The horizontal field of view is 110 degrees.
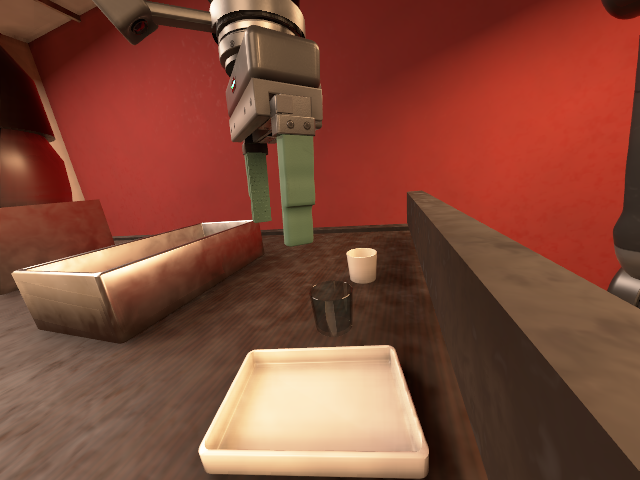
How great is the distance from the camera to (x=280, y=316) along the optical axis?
0.48 m

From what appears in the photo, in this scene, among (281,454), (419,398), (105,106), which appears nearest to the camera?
(281,454)

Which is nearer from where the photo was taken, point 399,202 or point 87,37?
point 399,202

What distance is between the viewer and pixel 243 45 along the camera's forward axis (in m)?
0.13

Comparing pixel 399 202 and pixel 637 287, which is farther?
pixel 399 202

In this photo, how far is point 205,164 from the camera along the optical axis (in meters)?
2.23

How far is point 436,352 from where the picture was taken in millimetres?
343

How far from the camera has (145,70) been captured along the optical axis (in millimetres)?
2138

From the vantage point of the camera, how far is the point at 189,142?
87.02 inches

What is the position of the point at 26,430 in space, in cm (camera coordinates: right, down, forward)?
(-37.9, 24.6, 29.1)

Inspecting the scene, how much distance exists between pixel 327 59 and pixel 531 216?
6.051ft

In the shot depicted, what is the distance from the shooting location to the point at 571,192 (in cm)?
146.9

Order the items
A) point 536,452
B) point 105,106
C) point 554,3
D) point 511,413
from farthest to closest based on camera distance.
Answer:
point 105,106 > point 554,3 > point 511,413 > point 536,452

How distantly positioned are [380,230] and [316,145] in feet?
3.61

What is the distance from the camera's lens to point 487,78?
1439 millimetres

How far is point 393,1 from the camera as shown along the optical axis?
4.828 ft

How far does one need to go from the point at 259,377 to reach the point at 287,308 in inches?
7.52

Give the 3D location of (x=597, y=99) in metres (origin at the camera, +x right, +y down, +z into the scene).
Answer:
(1.629, -0.825, 1.322)

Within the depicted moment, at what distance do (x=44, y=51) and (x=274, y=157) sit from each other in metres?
2.92

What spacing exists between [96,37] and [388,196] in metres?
3.20

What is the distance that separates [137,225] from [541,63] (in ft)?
12.83

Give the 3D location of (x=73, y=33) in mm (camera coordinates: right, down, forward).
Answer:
(-2478, -2076, 2263)

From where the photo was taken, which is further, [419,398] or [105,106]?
[105,106]
